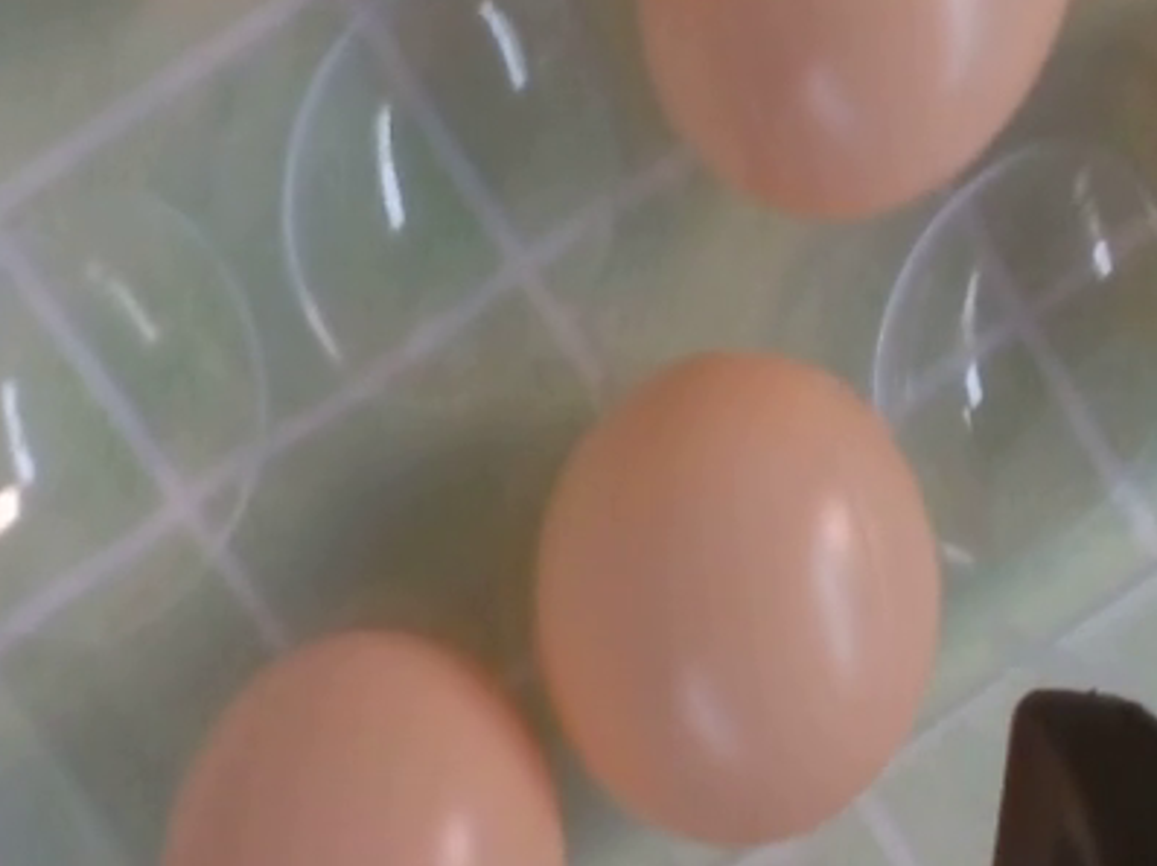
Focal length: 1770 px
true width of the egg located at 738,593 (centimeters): 4
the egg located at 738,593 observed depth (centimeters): 17
